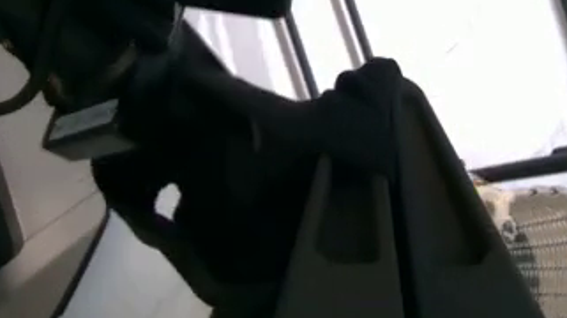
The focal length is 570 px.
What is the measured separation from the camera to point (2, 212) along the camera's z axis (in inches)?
25.44

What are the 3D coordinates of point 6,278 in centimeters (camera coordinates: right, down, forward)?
(-28.9, 12.3, 63.5)

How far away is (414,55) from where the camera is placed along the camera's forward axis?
1.18 m

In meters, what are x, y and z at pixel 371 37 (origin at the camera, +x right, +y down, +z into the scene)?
(0.182, -0.249, 1.149)

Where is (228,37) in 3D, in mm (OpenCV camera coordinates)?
(-98, -220, 1034)

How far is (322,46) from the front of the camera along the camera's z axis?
1103 mm

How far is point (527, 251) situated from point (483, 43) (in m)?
0.59

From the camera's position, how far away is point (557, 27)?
1340 mm

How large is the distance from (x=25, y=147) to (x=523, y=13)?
113.7 centimetres

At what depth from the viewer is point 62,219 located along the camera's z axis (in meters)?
0.66

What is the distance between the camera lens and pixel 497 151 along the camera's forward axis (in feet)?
4.03

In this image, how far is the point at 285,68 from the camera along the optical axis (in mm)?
1068

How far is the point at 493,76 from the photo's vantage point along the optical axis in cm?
125.7

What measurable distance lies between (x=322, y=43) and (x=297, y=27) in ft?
0.19

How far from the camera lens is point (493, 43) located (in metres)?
1.27
